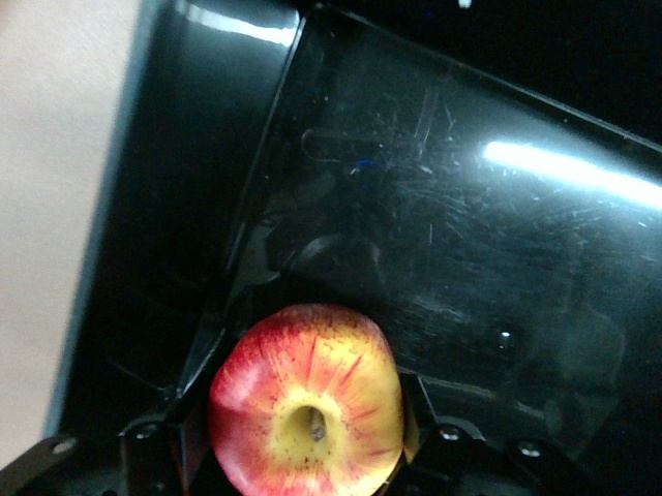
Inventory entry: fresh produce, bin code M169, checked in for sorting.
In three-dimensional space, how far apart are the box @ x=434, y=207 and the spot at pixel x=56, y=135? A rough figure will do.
19 centimetres
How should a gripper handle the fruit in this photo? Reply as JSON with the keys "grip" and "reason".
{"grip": "gentle but secure", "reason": "too much squeezing could bruise it"}
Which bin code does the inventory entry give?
The inventory entry gives the bin code M169.
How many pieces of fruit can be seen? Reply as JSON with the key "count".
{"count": 1}
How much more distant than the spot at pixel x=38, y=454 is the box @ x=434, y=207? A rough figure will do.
9 centimetres
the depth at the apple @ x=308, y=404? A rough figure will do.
13 centimetres
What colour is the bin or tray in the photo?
Black
